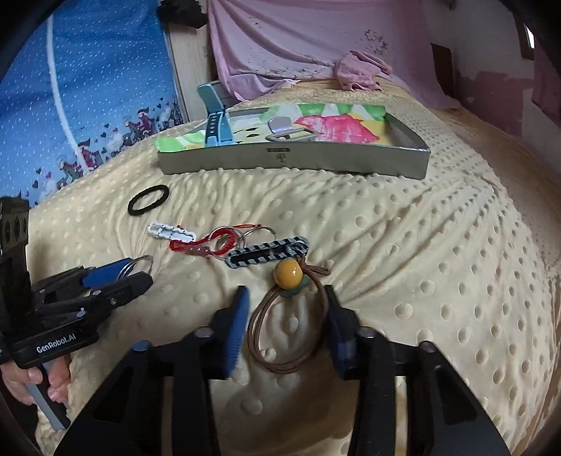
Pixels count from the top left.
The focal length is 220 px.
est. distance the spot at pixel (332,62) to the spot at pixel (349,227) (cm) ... 145.6
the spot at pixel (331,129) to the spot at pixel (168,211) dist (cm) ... 29.2
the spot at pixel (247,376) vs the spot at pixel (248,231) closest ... spot at pixel (247,376)
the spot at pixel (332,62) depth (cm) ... 103.5
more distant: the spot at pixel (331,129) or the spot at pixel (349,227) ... spot at pixel (331,129)
